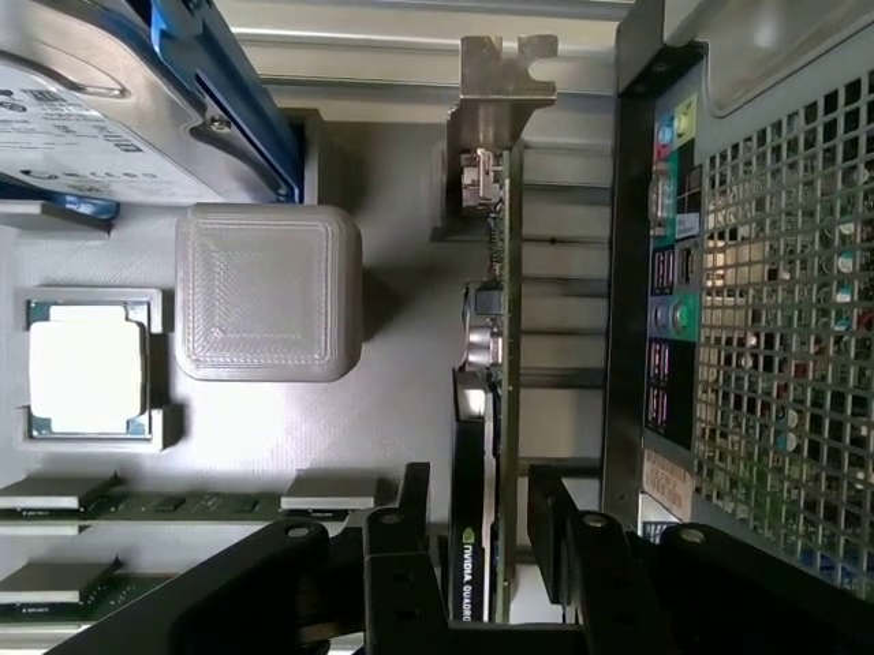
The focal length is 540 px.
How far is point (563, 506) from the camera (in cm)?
12.2
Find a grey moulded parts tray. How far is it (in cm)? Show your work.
Pixel: (268, 273)
Edges: (176, 293), (361, 293)
Apparent size = 361 − 176 = 185 px
Actual size ≈ 2.9 cm
Depth = focal length × actual size ÷ apparent size = 540 × 2.9 ÷ 185 = 8.5 cm
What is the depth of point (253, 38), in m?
0.226
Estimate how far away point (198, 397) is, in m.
0.225
